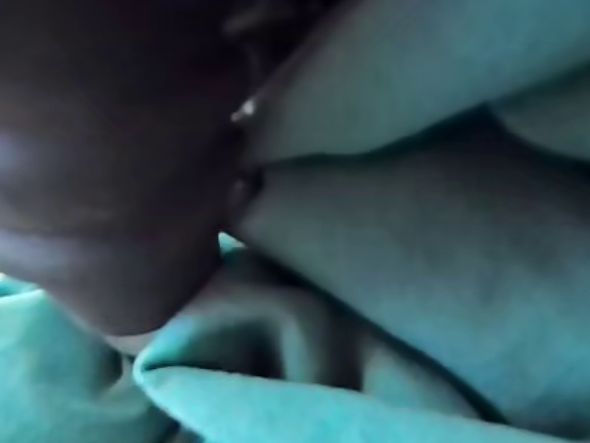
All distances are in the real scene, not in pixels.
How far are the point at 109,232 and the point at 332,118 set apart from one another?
36mm

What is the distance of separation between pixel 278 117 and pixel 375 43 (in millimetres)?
17

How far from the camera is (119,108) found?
0.05m

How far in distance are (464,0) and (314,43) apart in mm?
19

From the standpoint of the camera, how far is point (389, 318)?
0.06 m

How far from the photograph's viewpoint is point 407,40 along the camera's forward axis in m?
0.05

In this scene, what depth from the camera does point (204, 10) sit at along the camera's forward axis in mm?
50

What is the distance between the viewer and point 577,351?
5.4 centimetres

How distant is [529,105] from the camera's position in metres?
0.05

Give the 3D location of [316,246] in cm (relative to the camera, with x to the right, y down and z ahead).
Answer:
(0.3, 0.4, 6.5)

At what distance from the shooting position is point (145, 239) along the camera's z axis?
65 mm

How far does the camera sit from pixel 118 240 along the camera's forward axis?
64 millimetres

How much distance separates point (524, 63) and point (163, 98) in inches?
1.66

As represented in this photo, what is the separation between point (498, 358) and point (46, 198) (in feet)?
0.20

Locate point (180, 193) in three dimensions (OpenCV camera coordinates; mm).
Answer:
(-17, -4, 64)

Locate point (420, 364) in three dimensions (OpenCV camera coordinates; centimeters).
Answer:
(1.8, 2.1, 6.2)

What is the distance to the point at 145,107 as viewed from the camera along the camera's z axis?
53mm

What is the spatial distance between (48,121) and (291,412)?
4.7cm
